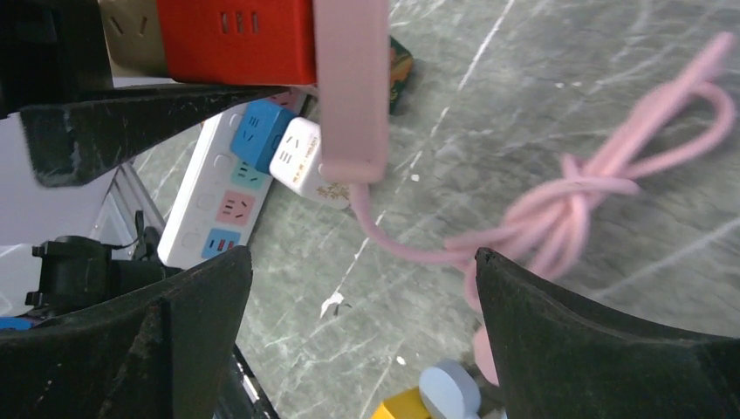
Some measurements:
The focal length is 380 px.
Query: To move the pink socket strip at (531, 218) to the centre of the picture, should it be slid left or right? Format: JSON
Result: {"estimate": "left"}
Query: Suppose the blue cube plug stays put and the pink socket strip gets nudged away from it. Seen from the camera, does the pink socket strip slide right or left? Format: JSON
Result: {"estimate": "right"}
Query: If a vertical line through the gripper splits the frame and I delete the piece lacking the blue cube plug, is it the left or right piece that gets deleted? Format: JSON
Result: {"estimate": "right"}
